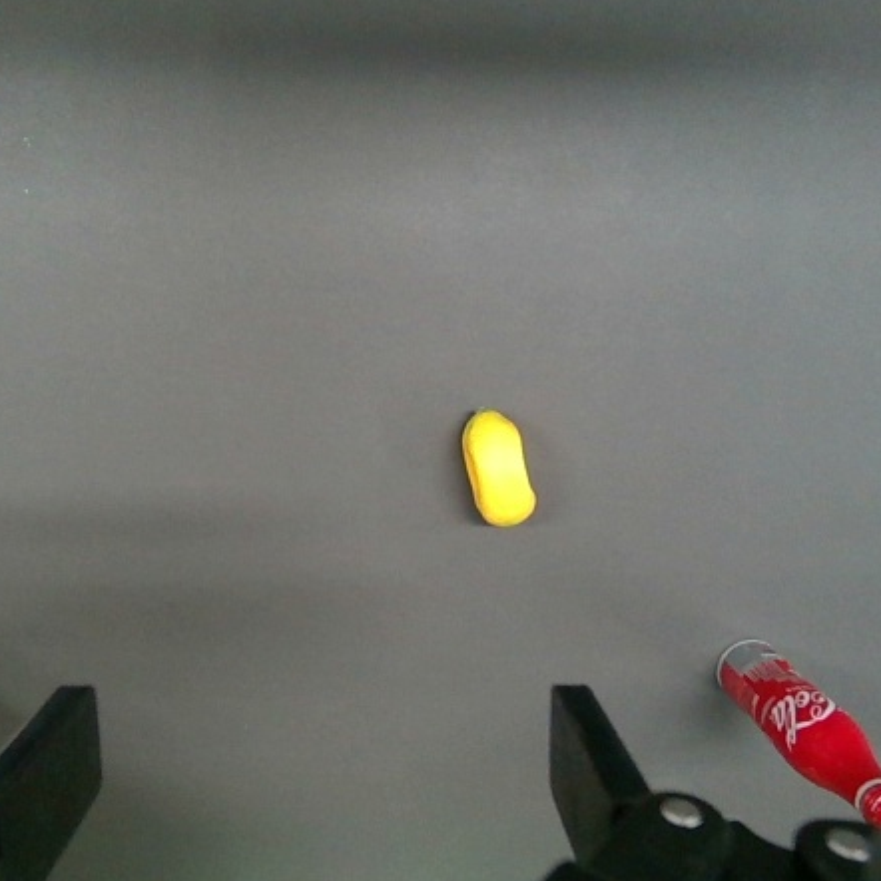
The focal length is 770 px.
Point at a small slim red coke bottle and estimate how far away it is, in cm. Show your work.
Pixel: (810, 726)
Opposite edges: (790, 766), (843, 712)
Apparent span = sqrt((843 - 790)**2 + (766 - 712)**2) = 76 px
Physical span ~ 5.0 cm
Distance = focal length * physical span / apparent span = 770 * 5.0 / 76 = 50.7 cm
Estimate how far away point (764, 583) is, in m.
0.61
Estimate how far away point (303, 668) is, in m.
0.62
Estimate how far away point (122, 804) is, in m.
0.64
